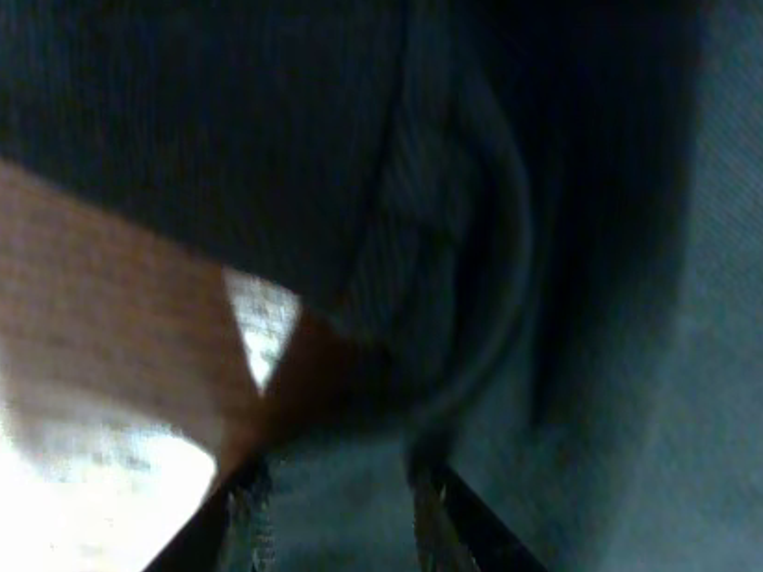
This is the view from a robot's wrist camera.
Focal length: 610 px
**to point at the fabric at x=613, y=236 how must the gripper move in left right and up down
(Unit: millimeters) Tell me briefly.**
About 44 millimeters to the right and 37 millimeters up.

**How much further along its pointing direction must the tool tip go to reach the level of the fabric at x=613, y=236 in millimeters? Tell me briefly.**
Something like 18 millimeters.

